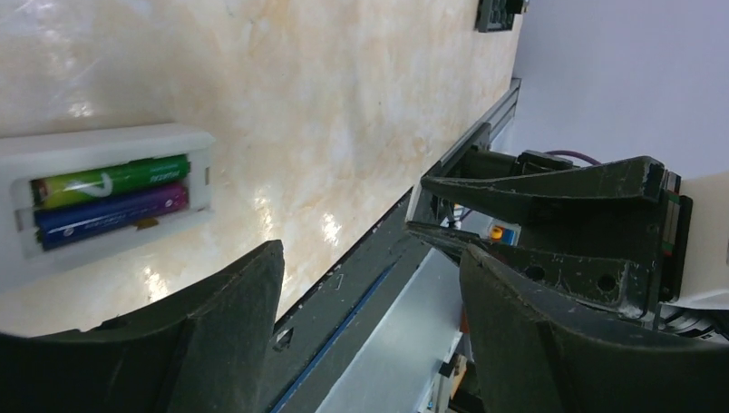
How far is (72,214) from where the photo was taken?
0.356 feet

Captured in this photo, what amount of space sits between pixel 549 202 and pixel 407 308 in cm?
29.8

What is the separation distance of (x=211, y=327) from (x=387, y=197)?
0.877 ft

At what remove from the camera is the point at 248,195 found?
0.195 meters

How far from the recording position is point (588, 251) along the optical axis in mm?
197

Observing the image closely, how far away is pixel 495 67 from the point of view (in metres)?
0.541

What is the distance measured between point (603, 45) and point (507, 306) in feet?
2.278

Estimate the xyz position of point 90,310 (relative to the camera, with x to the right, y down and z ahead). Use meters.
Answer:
(-0.099, 0.038, 0.141)

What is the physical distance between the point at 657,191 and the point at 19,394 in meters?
0.211

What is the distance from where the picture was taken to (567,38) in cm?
64.3

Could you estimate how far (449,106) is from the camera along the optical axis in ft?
1.378

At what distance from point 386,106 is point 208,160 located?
0.588 ft

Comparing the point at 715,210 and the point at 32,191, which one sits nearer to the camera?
the point at 32,191

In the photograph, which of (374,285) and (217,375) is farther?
(374,285)

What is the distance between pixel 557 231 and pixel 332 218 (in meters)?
0.142

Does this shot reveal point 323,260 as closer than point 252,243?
No

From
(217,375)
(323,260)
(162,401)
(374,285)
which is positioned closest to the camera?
(162,401)

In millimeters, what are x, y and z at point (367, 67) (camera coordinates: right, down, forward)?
(2, -91, 257)

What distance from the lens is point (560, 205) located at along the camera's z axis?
205 millimetres

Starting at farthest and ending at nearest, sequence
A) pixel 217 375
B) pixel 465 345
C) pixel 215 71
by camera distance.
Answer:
pixel 465 345
pixel 215 71
pixel 217 375

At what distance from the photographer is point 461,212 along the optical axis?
0.579 metres

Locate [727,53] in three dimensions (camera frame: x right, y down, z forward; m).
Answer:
(0.521, -0.220, 0.549)

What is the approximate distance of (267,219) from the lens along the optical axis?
212 millimetres
